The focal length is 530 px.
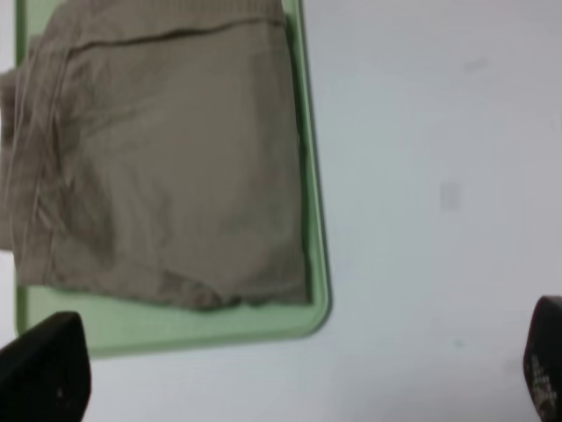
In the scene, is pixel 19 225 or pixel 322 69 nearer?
pixel 19 225

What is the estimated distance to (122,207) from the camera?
1.460ft

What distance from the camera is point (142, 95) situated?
0.458 metres

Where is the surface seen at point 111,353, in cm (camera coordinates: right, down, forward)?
(-14.3, 12.4, 45.8)

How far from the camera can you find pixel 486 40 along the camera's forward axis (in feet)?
1.738

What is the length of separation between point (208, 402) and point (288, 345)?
0.082 meters

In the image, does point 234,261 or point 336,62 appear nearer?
point 234,261

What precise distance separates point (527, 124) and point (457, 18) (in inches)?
4.93

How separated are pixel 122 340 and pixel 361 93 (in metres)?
0.314

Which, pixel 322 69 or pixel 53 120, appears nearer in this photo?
pixel 53 120

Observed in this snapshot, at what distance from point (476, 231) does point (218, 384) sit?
26.8cm

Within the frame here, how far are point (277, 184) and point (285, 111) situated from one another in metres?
0.065

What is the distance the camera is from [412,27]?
0.530 meters

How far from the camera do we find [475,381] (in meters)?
0.466

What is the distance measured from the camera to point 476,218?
19.46 inches

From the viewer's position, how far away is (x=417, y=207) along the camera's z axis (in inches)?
19.47

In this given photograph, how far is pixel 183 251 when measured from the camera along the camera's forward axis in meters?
0.434

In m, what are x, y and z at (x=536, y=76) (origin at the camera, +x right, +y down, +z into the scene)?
(0.249, -0.128, 0.524)

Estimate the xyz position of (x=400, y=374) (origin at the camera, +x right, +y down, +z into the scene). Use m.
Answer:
(0.105, 0.144, 0.465)

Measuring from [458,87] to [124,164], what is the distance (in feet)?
1.054

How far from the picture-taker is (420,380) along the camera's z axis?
465mm
